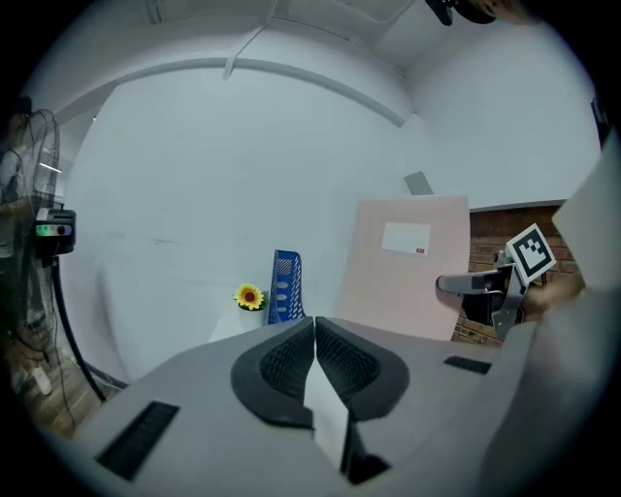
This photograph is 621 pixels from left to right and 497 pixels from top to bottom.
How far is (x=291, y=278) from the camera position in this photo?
560mm

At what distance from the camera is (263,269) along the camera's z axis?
57.3 cm

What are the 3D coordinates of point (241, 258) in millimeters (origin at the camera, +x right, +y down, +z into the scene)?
(-276, 47, 546)

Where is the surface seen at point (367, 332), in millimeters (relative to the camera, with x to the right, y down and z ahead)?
(36, 55, 83)

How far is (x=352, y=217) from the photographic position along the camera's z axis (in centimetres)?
70.3

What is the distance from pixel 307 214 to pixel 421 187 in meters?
0.76

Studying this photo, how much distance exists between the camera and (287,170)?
23.60 inches

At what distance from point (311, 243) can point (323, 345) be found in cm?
55.2

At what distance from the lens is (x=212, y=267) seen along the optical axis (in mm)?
509

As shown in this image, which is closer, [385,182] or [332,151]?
[332,151]

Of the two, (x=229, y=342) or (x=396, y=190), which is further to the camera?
(x=396, y=190)

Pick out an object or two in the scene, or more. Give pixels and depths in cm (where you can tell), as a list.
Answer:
- folder [407,267]
- blue holder [282,287]: 54.0 cm

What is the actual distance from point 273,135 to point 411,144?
944 mm

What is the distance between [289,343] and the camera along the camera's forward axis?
3.01 inches

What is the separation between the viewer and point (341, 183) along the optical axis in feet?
2.24

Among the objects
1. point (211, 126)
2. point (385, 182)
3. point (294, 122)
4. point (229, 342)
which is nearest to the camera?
point (229, 342)

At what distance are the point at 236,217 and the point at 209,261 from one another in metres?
0.20

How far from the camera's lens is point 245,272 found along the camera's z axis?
21.72 inches
